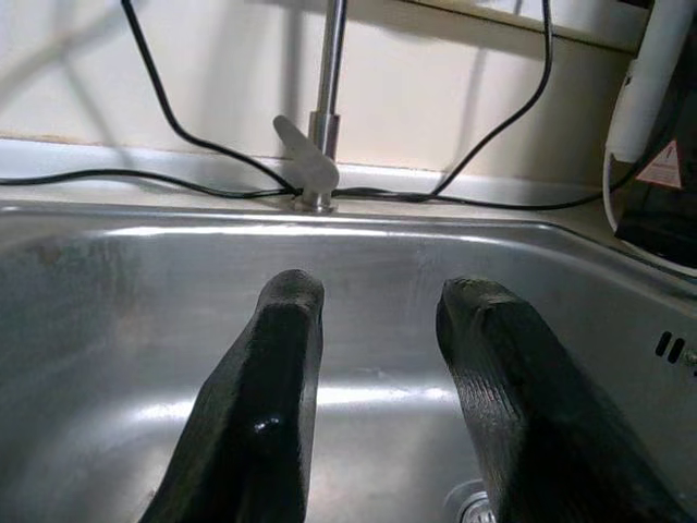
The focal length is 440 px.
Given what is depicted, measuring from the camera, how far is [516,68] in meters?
0.49

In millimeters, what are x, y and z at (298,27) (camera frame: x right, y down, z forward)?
(-44, -213, 405)

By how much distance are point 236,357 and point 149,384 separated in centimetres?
32.9

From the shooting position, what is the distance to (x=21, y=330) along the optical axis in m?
0.26

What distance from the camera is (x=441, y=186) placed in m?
0.50

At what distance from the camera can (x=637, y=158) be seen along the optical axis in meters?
0.45

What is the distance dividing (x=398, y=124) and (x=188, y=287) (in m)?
0.28

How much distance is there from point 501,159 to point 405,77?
0.531 feet

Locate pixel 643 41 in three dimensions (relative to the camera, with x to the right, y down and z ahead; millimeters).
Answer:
(283, -204, 412)

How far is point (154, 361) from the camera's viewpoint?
0.35 metres

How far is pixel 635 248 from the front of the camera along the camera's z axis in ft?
1.41

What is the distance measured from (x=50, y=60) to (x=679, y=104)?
54.9cm

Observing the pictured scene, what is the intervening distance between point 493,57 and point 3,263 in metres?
0.48

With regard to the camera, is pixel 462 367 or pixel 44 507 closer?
pixel 462 367

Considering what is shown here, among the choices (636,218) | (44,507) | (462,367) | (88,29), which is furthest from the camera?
(636,218)

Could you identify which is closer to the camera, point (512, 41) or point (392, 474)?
point (392, 474)

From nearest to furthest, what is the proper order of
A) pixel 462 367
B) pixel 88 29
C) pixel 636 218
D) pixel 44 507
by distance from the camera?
pixel 462 367, pixel 44 507, pixel 88 29, pixel 636 218

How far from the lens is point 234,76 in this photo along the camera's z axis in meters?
0.40

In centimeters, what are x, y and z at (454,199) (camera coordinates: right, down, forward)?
(12.4, -6.5, 49.9)

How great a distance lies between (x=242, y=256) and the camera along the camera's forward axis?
13.91 inches

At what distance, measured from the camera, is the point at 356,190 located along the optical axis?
0.46 metres

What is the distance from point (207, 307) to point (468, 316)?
1.004 ft

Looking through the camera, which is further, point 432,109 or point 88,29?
point 432,109
